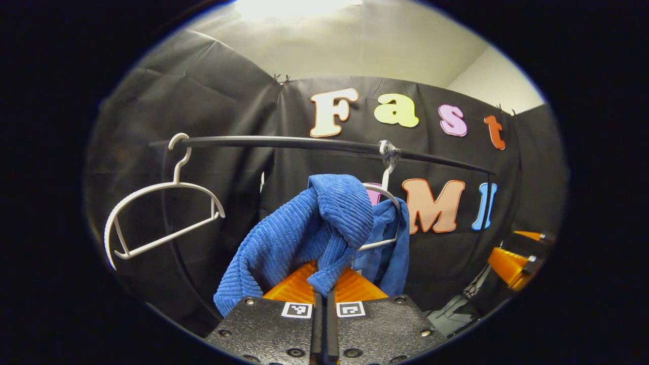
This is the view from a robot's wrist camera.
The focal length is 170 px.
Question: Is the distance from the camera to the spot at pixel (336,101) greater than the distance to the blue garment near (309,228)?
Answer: Yes

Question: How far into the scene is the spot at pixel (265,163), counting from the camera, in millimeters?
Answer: Around 816 mm.

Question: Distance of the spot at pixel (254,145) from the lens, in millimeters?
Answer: 201 mm or so.

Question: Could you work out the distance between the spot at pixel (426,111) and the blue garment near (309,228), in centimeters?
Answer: I'd say 89.4 cm.

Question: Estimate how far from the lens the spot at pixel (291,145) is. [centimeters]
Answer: 21.0 cm from the camera.

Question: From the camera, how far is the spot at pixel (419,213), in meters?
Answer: Roughly 0.601 m from the viewpoint.

